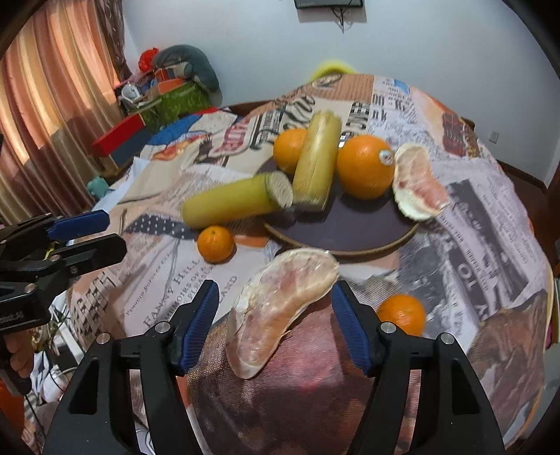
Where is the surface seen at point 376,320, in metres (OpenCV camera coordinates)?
(0.044, 0.038, 0.080)

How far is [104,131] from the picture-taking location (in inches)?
46.33

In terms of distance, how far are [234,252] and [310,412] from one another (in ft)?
0.488

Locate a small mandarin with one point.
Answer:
[215,243]

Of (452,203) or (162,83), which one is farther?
(162,83)

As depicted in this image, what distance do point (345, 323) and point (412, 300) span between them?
0.201 ft

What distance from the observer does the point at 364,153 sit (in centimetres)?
17.4

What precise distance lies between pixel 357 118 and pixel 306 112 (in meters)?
0.110

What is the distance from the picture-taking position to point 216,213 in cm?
19.8

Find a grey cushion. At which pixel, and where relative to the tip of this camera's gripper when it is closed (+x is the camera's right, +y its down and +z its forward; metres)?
[202,63], offset (-0.517, -1.261, 1.021)

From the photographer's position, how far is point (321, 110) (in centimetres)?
41.4

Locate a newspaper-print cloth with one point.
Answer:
(490, 244)

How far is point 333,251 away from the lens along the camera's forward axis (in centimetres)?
16.8

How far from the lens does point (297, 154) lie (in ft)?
0.743

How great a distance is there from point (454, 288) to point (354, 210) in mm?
125

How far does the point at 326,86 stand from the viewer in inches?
18.22

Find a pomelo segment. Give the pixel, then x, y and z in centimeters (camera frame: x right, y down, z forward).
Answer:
(418, 182), at (14.3, -4.9, 17.4)

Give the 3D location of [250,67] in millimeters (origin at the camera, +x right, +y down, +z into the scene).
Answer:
(-163, -1172, 1203)

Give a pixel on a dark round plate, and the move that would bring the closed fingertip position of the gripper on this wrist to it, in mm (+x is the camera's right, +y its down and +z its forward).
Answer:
(349, 231), offset (69, -37, 62)

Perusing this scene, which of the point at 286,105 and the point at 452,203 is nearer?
the point at 452,203

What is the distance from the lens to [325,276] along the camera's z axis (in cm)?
14.3

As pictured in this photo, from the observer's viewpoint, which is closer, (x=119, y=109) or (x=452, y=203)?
(x=452, y=203)
